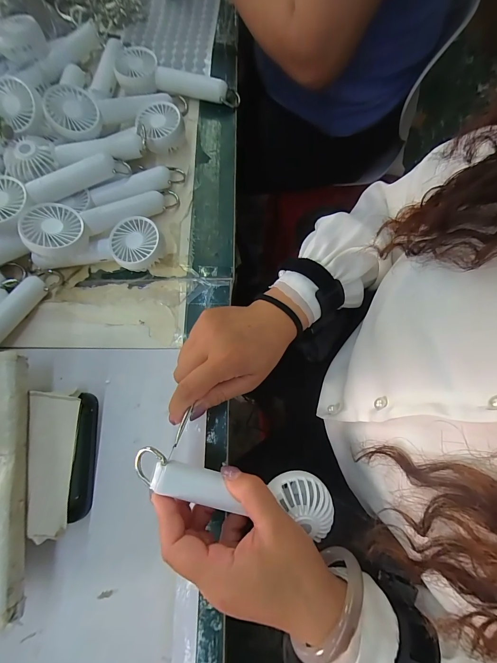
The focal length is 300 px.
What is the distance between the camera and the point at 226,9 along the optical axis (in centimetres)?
42.3

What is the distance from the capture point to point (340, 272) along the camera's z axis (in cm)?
29.9

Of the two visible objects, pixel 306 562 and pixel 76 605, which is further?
pixel 76 605

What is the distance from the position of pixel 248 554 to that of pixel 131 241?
11.81 inches

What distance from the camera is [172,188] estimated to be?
0.36 metres

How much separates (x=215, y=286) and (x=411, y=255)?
0.20 m

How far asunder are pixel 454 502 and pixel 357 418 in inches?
3.54

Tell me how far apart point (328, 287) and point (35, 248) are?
0.28 m

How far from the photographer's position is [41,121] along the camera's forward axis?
1.110 ft

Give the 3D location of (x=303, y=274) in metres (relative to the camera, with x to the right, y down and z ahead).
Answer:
(0.055, -0.057, 0.297)

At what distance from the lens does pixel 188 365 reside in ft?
0.83

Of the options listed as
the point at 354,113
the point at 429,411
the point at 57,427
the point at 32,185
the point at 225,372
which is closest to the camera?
the point at 429,411

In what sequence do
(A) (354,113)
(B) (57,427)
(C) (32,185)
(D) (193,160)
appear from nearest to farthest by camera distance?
(B) (57,427)
(C) (32,185)
(D) (193,160)
(A) (354,113)

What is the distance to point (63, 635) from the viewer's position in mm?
258

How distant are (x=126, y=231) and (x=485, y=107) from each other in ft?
5.64

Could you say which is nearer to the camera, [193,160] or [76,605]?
[76,605]

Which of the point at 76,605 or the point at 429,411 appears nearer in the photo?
the point at 429,411

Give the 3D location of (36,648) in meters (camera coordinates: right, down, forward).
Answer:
(-0.184, 0.275, 0.257)

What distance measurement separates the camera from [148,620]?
261mm

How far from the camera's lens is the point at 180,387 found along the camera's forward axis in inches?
9.32

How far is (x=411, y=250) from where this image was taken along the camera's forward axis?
21.5 centimetres

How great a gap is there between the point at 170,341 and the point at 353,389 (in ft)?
0.63

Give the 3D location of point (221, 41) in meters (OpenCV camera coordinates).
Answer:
(-0.039, -0.419, 0.428)
